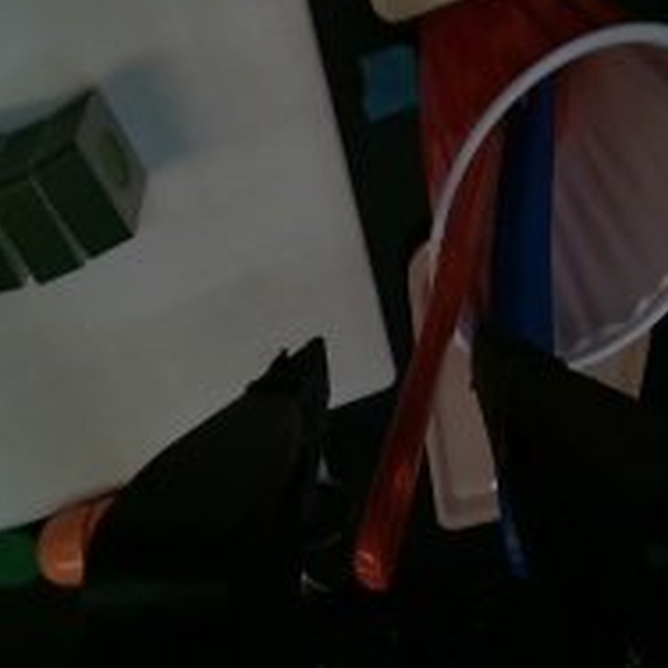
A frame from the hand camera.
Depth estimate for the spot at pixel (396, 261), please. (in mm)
290
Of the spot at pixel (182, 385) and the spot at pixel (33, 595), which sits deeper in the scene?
spot at pixel (33, 595)
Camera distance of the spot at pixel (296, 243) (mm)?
276
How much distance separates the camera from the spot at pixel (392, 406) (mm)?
350
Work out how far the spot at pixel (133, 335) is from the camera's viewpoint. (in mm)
295
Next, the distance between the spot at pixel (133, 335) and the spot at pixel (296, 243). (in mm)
93
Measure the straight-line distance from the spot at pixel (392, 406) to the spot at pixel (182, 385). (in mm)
126
